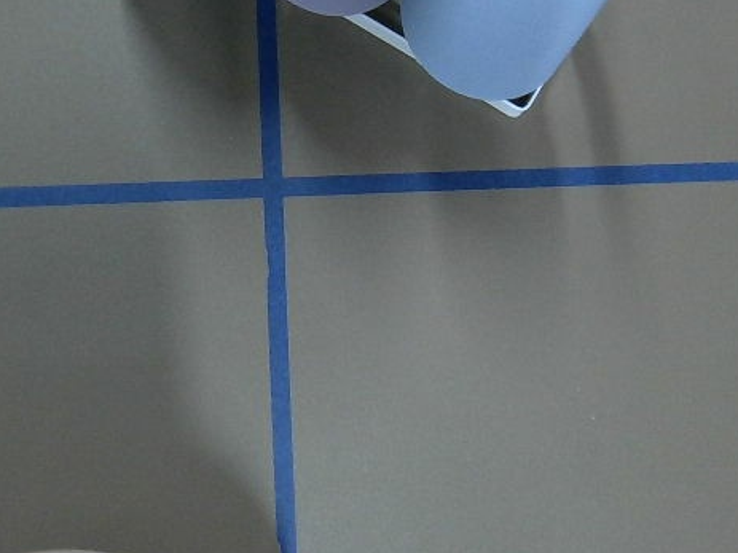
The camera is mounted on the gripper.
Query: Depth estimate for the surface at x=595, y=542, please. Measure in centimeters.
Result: 38.8 cm
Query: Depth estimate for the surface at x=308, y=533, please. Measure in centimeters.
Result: 37.6 cm
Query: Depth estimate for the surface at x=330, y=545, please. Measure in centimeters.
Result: 37.7 cm
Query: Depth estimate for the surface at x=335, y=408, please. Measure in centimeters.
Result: 37.9 cm
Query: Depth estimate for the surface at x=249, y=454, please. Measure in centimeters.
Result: 37.5 cm
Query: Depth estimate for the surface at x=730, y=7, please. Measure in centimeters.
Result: 40.0 cm
